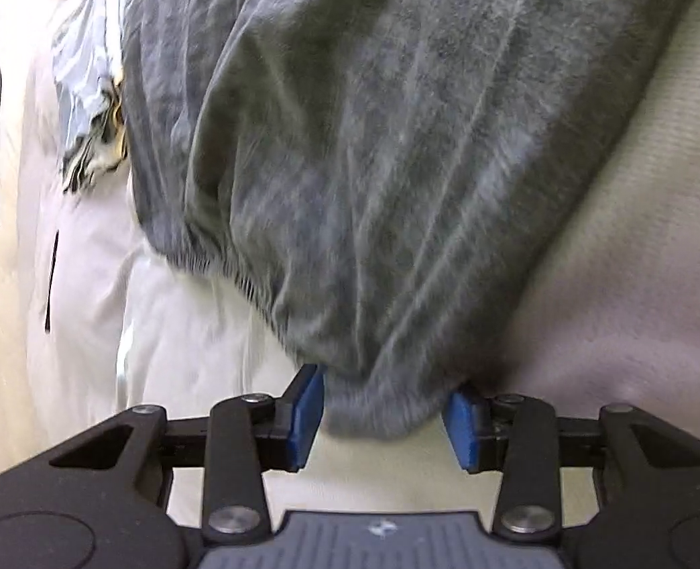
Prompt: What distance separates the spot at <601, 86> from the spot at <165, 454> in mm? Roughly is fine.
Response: 116 millimetres

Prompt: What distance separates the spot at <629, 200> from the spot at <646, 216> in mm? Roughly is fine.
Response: 5 millimetres

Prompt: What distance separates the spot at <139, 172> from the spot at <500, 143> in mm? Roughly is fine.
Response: 319 millimetres

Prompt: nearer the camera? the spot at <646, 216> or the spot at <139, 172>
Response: the spot at <646, 216>

